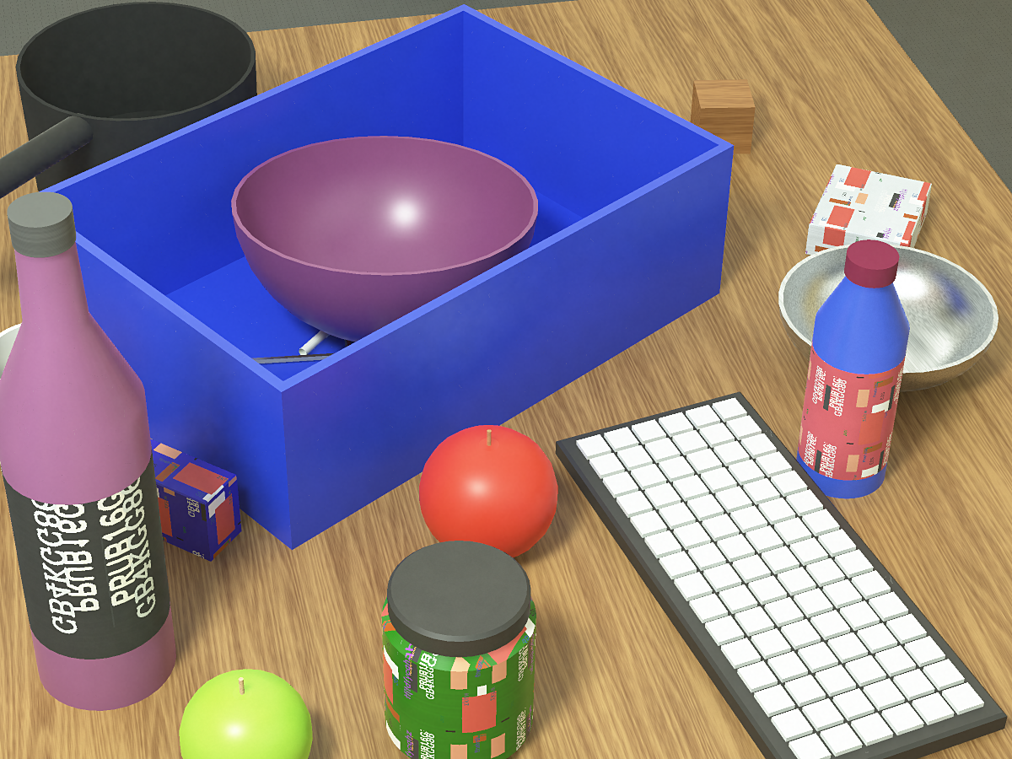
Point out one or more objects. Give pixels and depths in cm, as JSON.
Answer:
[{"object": "pot", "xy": [121, 83], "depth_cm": 158.6}, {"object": "keyboard", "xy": [776, 589], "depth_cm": 118.3}]

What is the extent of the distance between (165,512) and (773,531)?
1.171ft

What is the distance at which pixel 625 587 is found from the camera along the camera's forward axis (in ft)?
3.958

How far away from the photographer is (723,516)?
1.230 metres

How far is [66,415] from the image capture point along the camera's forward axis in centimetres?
100.6

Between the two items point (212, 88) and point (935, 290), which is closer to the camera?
point (935, 290)

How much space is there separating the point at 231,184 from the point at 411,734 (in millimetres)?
480

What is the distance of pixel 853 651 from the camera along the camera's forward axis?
45.09 inches

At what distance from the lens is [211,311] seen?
55.32 inches

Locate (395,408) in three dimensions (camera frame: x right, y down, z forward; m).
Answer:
(-0.065, 0.017, 1.234)

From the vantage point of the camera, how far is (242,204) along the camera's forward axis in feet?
4.466

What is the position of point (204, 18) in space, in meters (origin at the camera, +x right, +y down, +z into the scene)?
(-0.225, -0.269, 1.547)

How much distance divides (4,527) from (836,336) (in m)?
0.505

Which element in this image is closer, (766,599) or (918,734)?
(918,734)

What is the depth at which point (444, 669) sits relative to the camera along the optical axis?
3.417 ft

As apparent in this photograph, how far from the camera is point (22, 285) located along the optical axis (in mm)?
983

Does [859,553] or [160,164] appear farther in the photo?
[160,164]

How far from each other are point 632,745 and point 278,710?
0.195m
